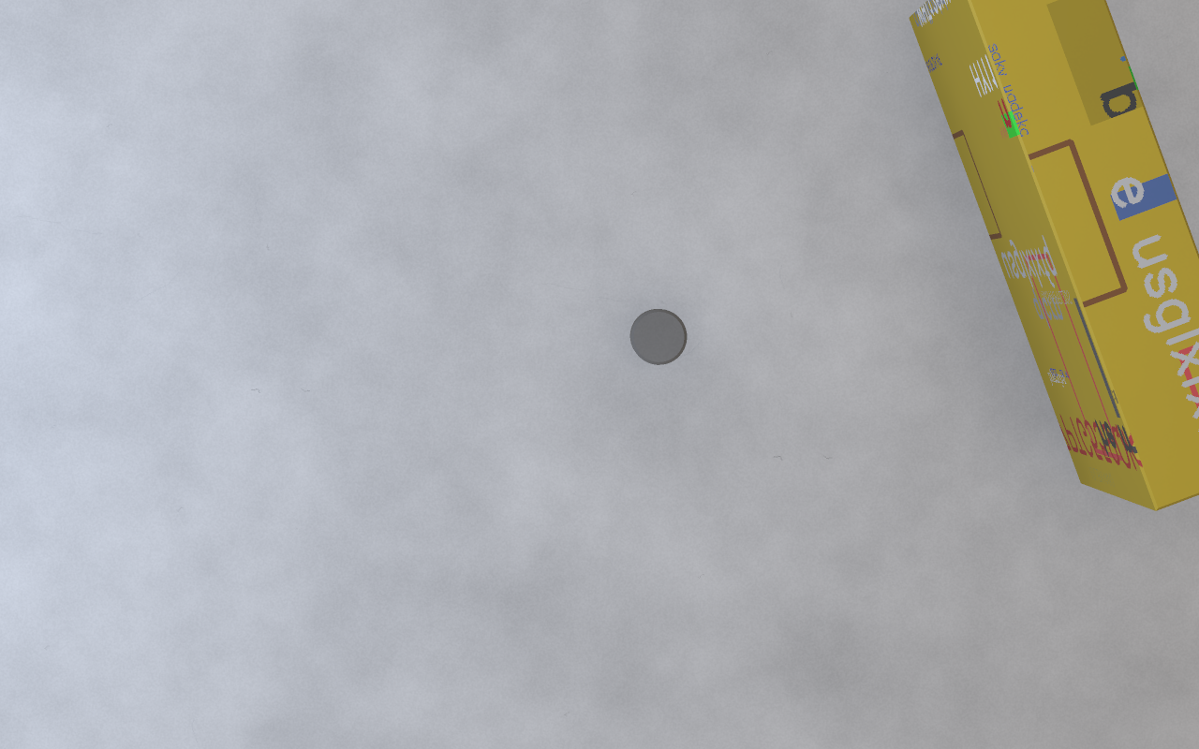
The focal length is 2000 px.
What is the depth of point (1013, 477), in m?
0.712
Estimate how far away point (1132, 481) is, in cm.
63.0
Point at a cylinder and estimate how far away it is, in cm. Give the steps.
Location: (658, 336)
Edge pixels: (630, 337), (686, 337)
Size in pixels = 686 - 630 = 56 px
True size ≈ 1.9 cm
Distance from the camera = focal length · true size / size in pixels = 2000 · 1.9 / 56 = 67.9 cm
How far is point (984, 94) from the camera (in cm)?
63.4
